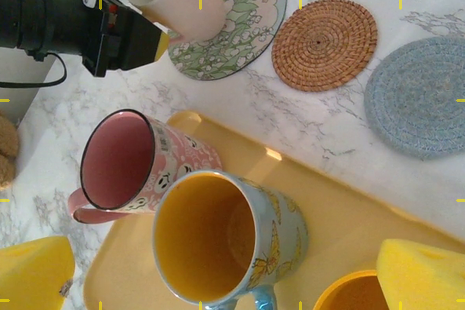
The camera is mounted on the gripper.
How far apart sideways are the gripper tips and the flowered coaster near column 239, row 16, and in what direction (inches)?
0.6 in to the right.
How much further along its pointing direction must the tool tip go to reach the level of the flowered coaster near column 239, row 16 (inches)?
Around 13.7 in.
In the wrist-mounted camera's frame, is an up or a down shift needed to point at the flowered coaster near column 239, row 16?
Up.
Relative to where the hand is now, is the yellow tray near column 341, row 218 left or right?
Right.
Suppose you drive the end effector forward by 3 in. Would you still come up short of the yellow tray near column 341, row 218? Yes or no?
Yes.
